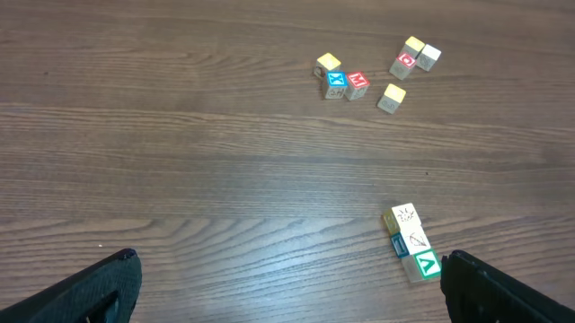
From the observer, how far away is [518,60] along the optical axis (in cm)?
60.2

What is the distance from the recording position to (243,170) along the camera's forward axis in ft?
1.297

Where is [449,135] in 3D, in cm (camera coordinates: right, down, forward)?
(26.5, -4.3, 47.8)

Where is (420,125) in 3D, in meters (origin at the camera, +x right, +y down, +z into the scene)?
(0.216, -0.061, 0.479)

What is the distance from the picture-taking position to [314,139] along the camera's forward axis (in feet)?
1.429

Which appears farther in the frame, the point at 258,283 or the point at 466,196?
the point at 466,196

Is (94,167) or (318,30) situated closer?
(94,167)

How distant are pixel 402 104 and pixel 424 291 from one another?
0.964ft

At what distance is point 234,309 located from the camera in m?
0.318

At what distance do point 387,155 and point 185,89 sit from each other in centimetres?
32.4

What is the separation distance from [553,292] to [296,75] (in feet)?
1.549

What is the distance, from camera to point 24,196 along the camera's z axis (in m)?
0.340

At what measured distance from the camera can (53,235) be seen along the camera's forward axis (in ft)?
1.066

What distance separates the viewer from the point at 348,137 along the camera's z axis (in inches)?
17.57

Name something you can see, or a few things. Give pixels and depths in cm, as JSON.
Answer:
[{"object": "woodgrain counter", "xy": [180, 179], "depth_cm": 37.7}]

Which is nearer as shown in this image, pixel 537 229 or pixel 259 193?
pixel 259 193

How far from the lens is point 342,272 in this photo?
0.352m

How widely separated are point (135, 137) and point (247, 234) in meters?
0.204
